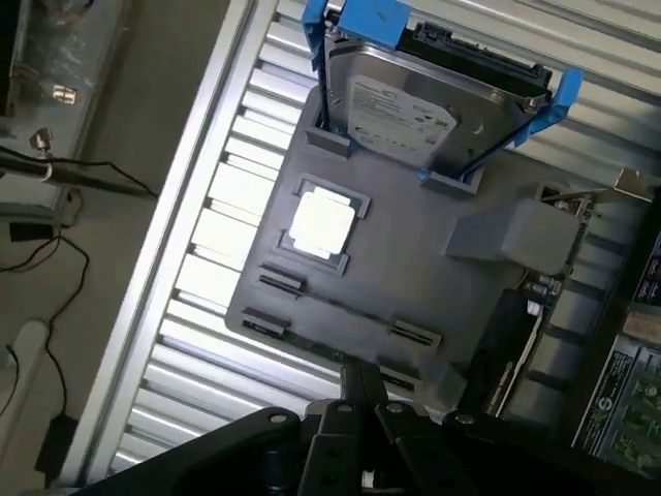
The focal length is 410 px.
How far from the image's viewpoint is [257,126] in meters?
0.330

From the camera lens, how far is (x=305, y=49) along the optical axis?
0.329m

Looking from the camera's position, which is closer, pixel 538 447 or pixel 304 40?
pixel 538 447

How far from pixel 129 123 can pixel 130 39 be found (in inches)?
9.51

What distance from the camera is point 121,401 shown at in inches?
13.05

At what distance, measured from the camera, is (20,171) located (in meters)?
0.389

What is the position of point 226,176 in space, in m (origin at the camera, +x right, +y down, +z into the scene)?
(-0.084, -0.062, 0.331)

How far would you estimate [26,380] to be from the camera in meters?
1.203

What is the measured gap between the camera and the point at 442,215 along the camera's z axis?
0.319m

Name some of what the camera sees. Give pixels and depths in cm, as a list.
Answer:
- grey holder (434, 279): 31.9 cm
- hard drive (413, 109): 21.3 cm
- slatted metal tabletop (207, 279): 33.2 cm
- ram (311, 347): 32.2 cm
- processor (326, 223): 30.8 cm

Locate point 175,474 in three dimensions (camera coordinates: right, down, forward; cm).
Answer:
(-3.0, 4.3, 7.7)

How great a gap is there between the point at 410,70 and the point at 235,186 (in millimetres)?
191

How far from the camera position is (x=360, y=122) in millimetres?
260

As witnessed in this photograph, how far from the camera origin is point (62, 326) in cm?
121.0

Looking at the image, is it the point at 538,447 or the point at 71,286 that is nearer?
the point at 538,447

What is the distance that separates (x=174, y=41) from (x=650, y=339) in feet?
4.216

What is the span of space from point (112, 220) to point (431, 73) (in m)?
1.229

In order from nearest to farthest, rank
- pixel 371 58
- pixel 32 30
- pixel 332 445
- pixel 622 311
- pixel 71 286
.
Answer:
pixel 332 445, pixel 371 58, pixel 622 311, pixel 32 30, pixel 71 286
